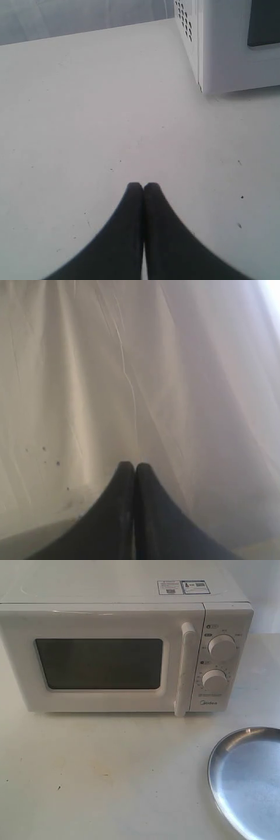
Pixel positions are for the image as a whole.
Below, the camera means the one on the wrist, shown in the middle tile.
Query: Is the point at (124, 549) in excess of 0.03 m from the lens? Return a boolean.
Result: true
